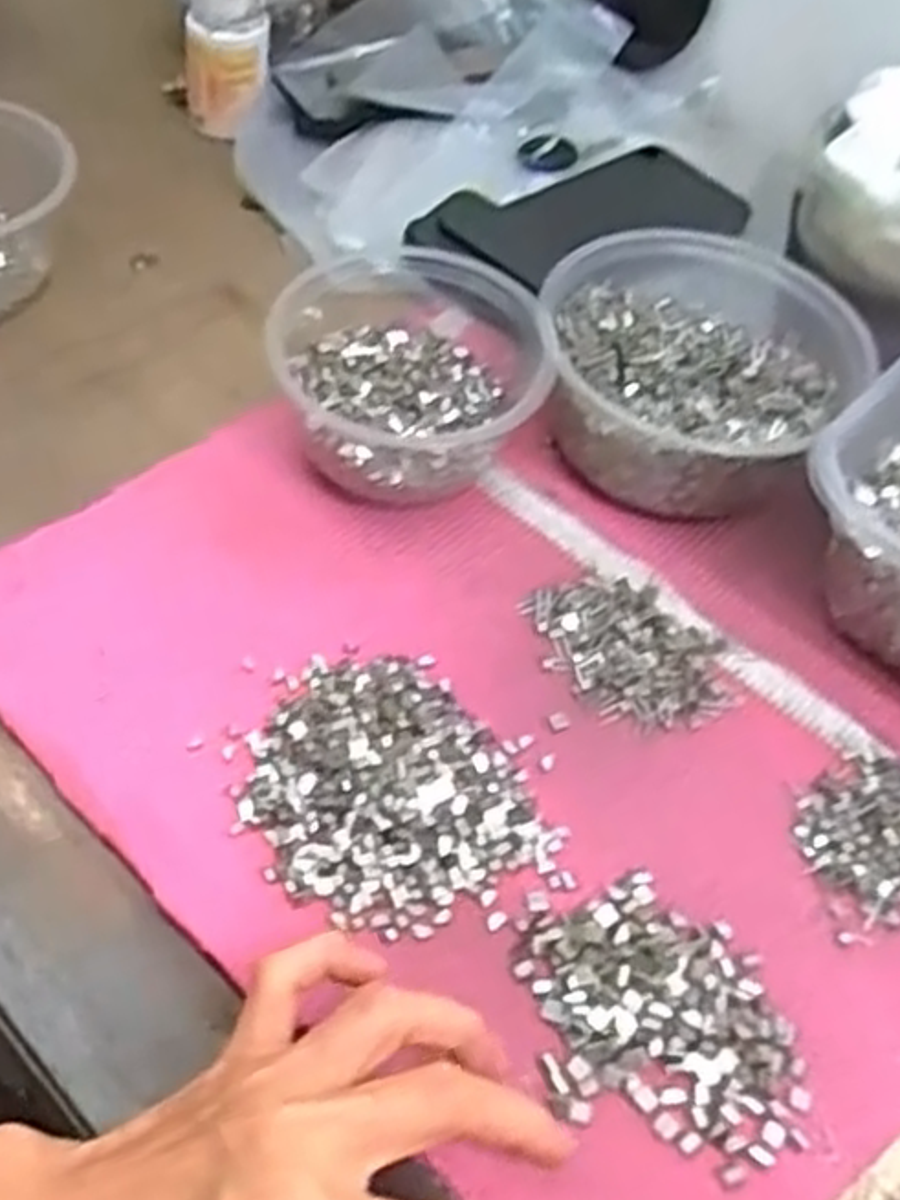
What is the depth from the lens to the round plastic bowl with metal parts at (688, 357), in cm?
52.7
